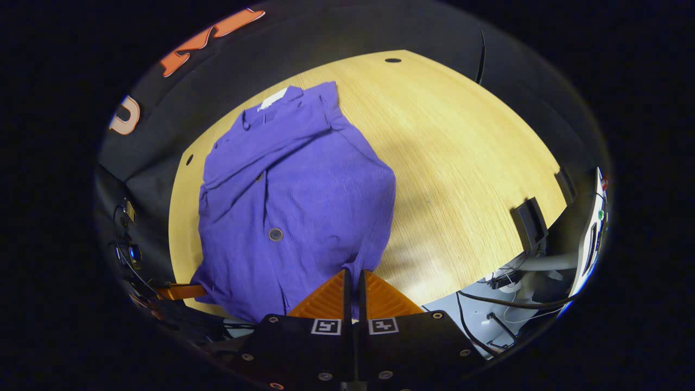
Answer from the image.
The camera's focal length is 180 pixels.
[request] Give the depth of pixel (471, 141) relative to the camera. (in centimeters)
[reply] 22.1 centimeters.
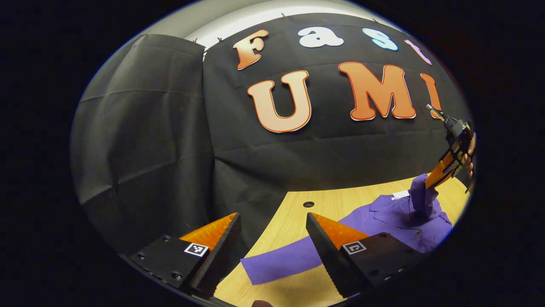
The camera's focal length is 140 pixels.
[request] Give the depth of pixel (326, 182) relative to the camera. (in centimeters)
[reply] 72.2 centimeters.
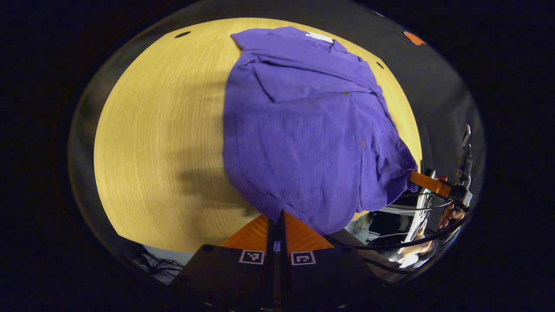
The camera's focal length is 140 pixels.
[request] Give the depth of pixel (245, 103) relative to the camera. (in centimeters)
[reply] 16.5 centimeters.
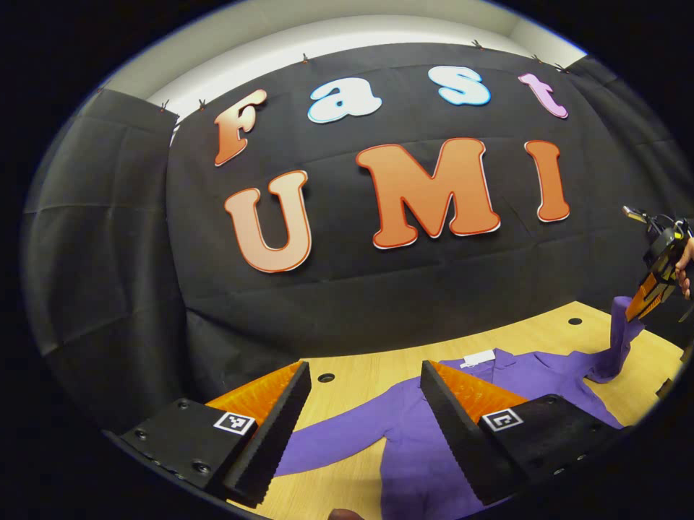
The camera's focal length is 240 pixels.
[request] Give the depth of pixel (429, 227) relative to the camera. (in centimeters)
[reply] 62.7 centimeters.
